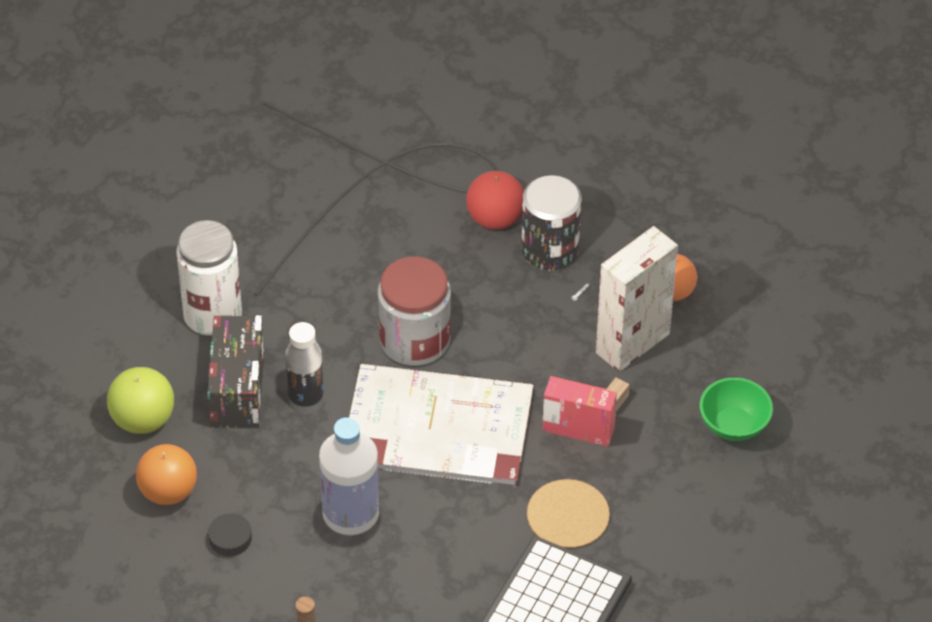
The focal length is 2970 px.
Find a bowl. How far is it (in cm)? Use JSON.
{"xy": [736, 408], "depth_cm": 368.7}
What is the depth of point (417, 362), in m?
3.721
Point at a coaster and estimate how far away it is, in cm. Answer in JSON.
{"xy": [568, 513], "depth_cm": 358.6}
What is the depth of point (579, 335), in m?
3.763
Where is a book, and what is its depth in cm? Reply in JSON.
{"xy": [443, 423], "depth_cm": 365.9}
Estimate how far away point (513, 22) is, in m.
4.109
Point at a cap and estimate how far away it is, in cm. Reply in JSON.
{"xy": [230, 535], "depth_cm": 354.9}
